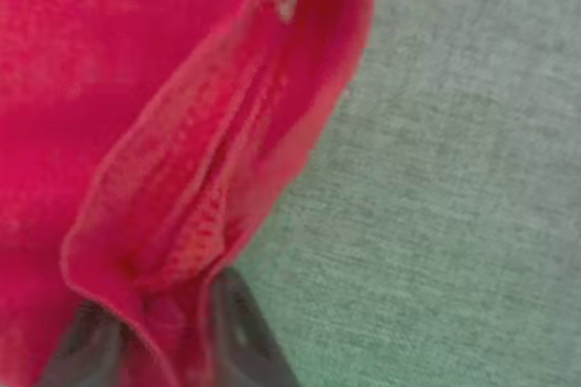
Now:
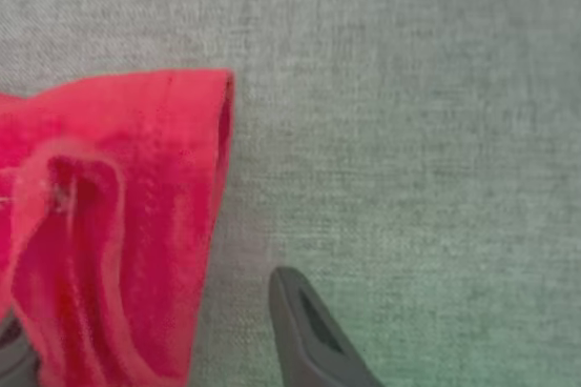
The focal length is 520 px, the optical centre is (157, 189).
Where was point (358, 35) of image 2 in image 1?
[478, 107]
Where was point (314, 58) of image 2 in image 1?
[421, 123]
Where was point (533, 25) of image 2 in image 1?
out of view
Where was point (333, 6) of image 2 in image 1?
[461, 60]
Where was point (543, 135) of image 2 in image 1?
out of view
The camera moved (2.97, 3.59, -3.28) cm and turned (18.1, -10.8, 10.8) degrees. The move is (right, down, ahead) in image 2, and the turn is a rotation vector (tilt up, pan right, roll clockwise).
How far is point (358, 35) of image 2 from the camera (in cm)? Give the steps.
In image 1: (478, 107)
Lens distortion: small
With the camera's turn undone = (478, 107) rotated by (-18.1, 10.8, -10.8) degrees = (615, 195)
Shift in x = 615 - 358 = 257 px
Pixels from centre = 615 - 157 = 458 px
Depth = (focal length * move right - pixels from centre * move ahead) / shift = (520 * 2.97 - 458 * (-3.28)) / 257 = (1544.4 - (-1502.24)) / 257 = 3046.64 / 257 = 11.9 cm
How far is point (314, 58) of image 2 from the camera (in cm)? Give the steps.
In image 1: (421, 123)
Lens distortion: small
With the camera's turn undone = (421, 123) rotated by (-18.1, 10.8, -10.8) degrees = (553, 226)
Shift in x = 553 - 314 = 239 px
Pixels from centre = 553 - 157 = 396 px
Depth = (focal length * move right - pixels from centre * move ahead) / shift = (520 * 2.97 - 396 * (-3.28)) / 239 = (1544.4 - (-1298.88)) / 239 = 2843.28 / 239 = 11.9 cm
